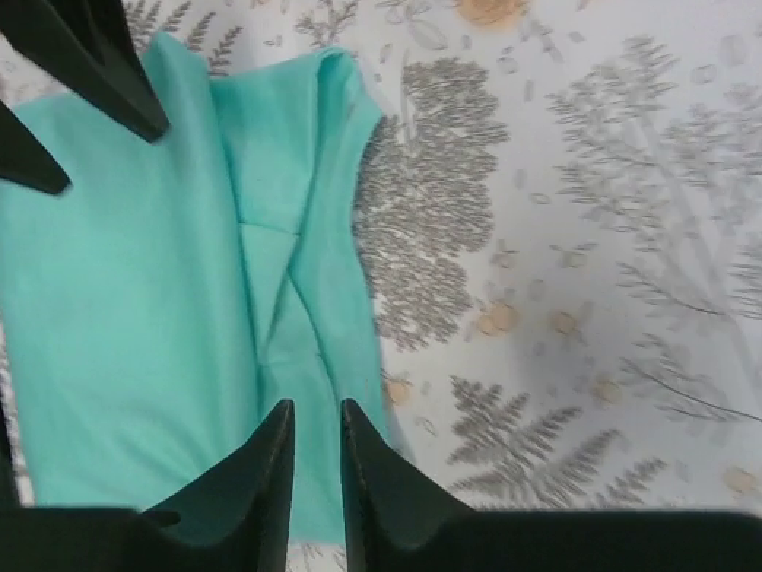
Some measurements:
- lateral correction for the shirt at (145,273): left
